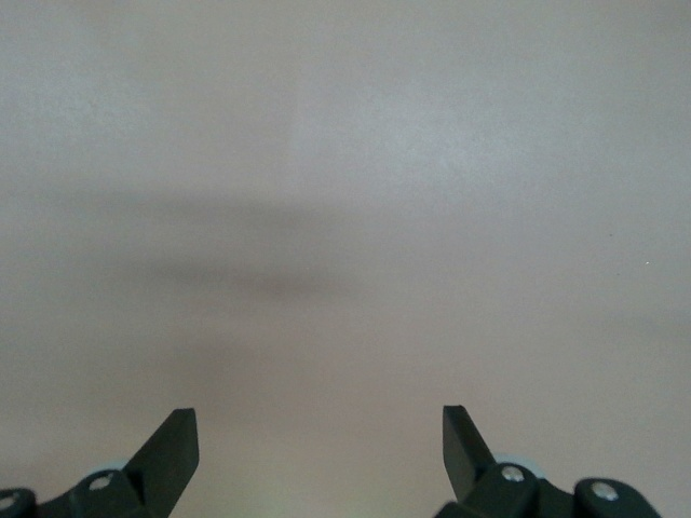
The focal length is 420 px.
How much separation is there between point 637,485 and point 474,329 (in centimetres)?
36.8

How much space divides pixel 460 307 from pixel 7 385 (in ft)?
2.249

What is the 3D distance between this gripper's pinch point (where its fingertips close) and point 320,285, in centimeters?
41.8

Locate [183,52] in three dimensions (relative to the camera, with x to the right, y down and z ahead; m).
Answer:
(-0.206, -0.260, 0.516)

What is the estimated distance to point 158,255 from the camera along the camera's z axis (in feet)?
1.889

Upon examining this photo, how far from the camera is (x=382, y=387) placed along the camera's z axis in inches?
24.11

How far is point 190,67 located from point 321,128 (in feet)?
0.589

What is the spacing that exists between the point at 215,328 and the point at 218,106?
0.995ft

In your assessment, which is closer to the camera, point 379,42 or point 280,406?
point 379,42

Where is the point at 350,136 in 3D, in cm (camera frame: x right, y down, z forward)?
(0.3, -15.9, 53.3)

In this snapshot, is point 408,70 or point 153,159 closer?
point 408,70

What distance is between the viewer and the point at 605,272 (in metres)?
0.564

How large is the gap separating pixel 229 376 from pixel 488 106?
1.686ft

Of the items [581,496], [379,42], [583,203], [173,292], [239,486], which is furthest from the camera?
[239,486]

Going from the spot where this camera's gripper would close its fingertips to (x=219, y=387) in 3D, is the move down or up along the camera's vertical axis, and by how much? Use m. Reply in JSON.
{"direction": "down", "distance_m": 0.130}

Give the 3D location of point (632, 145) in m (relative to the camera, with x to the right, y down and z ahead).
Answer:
(0.361, -0.147, 0.526)

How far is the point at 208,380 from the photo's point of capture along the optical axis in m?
0.617

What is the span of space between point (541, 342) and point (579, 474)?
0.763 feet

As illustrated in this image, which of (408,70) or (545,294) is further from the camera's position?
(545,294)

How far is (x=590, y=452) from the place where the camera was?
2.058ft

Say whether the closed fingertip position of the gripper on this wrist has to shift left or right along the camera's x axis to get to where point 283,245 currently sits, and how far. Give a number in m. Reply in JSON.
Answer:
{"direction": "left", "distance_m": 0.077}

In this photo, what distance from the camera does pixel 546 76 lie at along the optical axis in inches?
20.10

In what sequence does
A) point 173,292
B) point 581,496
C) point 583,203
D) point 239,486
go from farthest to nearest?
point 239,486, point 173,292, point 583,203, point 581,496

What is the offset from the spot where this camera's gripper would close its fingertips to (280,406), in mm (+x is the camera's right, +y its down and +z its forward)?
(-91, 158, 460)

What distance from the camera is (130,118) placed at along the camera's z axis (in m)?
0.535

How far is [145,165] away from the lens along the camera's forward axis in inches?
21.60

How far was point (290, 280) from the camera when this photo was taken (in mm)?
579
